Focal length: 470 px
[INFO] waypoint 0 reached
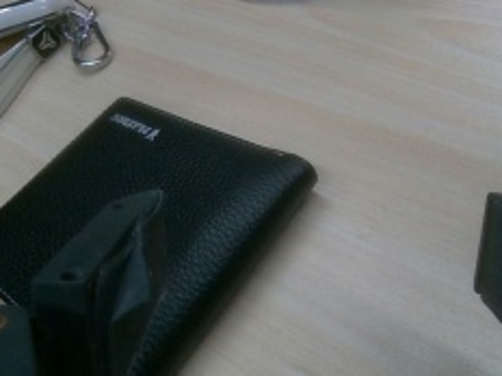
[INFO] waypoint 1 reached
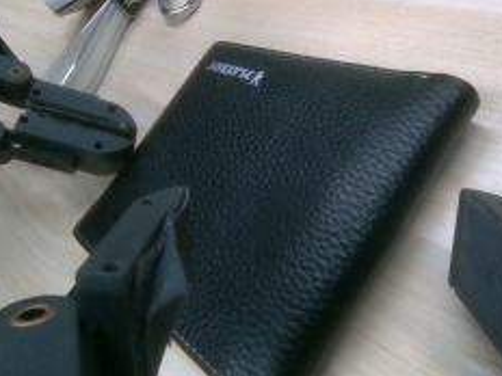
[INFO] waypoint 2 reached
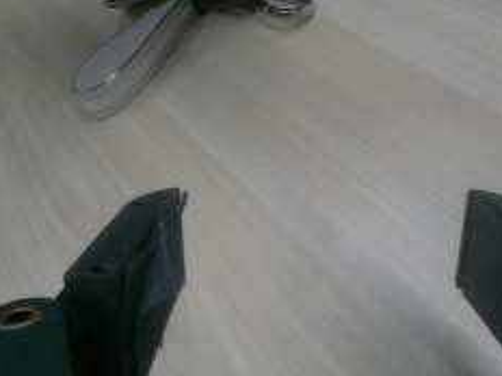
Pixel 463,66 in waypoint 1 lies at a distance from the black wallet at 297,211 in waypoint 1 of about 69 mm.
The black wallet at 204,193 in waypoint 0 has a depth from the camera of 173 mm.
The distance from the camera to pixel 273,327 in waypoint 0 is 154 mm.
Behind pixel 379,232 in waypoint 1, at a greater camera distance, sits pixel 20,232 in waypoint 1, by 114 mm.
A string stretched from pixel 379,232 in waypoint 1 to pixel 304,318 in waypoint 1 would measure 29 mm.
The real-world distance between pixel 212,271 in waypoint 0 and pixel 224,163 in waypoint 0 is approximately 44 mm.
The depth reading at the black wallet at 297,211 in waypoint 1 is 133 mm.
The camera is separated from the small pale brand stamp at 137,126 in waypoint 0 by 206 mm.
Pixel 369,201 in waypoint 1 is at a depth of 121 mm.
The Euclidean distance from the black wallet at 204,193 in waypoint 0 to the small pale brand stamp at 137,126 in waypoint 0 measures 54 mm.
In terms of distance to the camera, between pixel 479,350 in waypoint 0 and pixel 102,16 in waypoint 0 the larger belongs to pixel 102,16 in waypoint 0.
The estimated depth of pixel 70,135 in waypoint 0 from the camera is 240 mm.
